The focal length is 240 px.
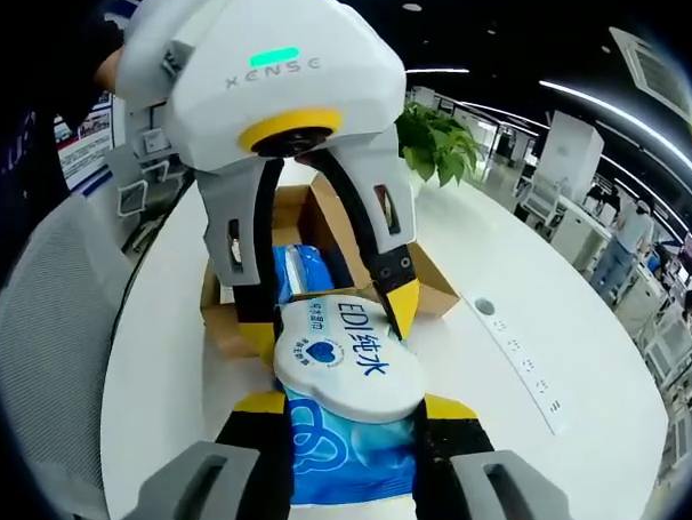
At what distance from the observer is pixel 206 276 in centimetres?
22.0

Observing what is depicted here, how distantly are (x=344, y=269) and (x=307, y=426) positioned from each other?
0.20 m

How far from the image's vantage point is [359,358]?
10.5 centimetres

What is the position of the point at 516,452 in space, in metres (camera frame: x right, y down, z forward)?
(0.200, 0.220, 0.159)

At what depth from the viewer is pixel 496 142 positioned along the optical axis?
4.71m

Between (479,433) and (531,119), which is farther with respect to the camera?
(531,119)

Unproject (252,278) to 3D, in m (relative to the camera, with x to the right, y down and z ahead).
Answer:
(-0.047, 0.009, 0.117)

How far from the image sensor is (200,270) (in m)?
0.35

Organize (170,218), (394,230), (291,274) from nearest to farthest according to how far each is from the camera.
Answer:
(394,230)
(291,274)
(170,218)

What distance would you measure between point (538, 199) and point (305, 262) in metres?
3.25

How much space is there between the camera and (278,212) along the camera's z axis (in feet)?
1.49

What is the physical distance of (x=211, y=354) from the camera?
0.24m

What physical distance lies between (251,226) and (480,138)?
6.74m

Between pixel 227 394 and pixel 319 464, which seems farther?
pixel 227 394

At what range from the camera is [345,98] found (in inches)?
1.75

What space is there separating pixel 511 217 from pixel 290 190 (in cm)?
82.8

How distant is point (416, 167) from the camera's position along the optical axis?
55.9cm

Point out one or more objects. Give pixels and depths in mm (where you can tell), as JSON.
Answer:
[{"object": "power strip", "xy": [515, 348], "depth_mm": 290}, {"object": "shoe box", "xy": [337, 230], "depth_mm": 328}, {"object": "white counter", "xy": [572, 330]}]
